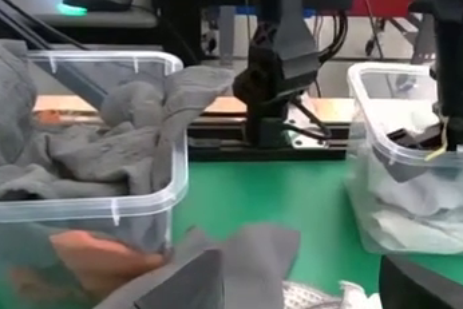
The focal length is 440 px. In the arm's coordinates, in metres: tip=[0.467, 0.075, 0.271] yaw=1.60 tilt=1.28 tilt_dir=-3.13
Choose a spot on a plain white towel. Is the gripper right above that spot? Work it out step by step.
Plain white towel: pixel (459, 213)
Spot straight below the gripper: below the picture
Error right in the picture: about 0.201 m
Error up in the picture: about 0.269 m
Picture right, in the arm's axes = (cos(yaw), sin(yaw)) = (cos(1.60), sin(1.60)) = (-0.029, 1.000)
Picture up, in the arm's axes = (-sin(yaw), cos(yaw)) = (-1.000, -0.029)
Move = error right * picture right + error up * picture up = 0.201 * (-0.029, 1.000) + 0.269 * (-1.000, -0.029) = (-0.275, 0.193) m
New position = tip + move = (0.467, 0.075) + (-0.275, 0.193) = (0.192, 0.268) m
Distance to move = sqrt((-0.275)^2 + 0.193^2) = 0.336 m
Lined up (within 0.02 m)? 0.336 >= 0.02, so no
